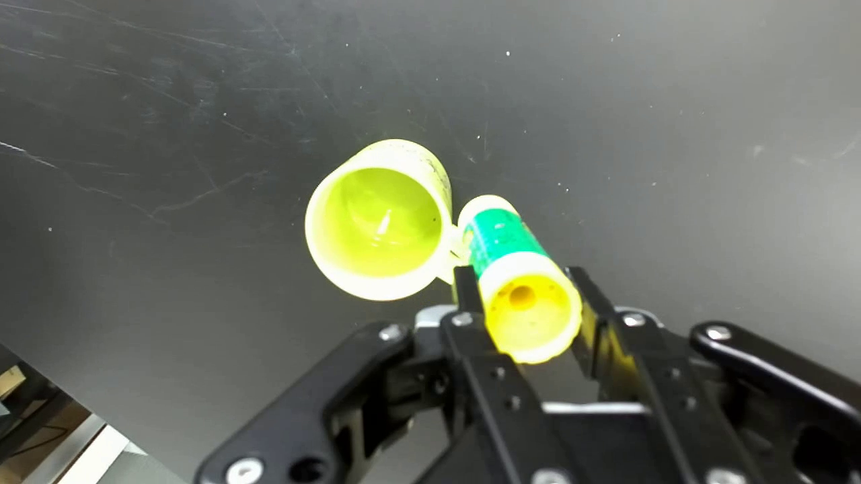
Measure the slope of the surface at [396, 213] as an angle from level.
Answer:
1°
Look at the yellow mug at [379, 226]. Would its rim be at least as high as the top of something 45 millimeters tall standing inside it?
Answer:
yep
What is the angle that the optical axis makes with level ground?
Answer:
70°
